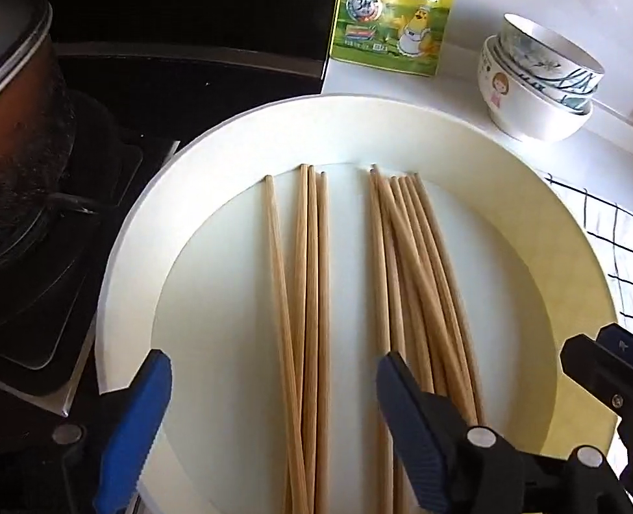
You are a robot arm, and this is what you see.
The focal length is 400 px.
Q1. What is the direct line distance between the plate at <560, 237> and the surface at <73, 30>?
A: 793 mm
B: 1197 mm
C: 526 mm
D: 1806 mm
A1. C

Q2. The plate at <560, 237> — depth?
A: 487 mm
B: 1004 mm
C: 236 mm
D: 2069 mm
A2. C

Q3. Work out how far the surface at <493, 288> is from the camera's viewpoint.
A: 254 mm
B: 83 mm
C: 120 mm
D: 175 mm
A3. A

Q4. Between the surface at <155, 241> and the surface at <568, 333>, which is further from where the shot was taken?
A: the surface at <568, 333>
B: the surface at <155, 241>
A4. A

